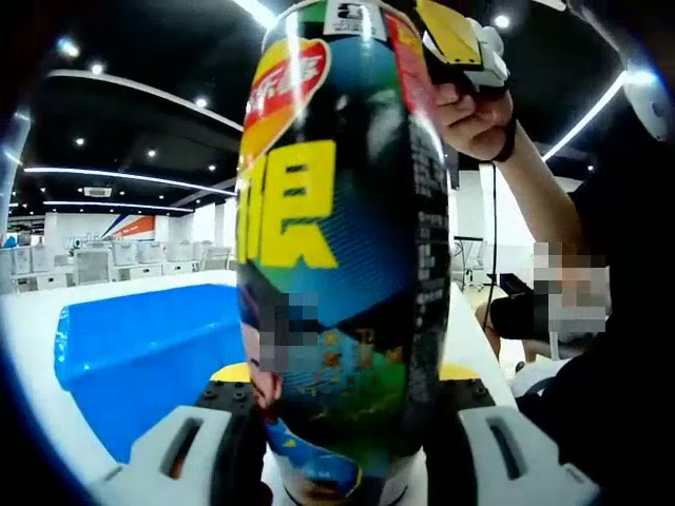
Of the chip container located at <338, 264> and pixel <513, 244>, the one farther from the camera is pixel <513, 244>.
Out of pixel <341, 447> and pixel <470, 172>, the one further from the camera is pixel <470, 172>.
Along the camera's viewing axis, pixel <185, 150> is 3.04 meters out.
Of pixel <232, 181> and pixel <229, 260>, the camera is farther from pixel <232, 181>.
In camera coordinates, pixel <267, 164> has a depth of 0.04 meters.
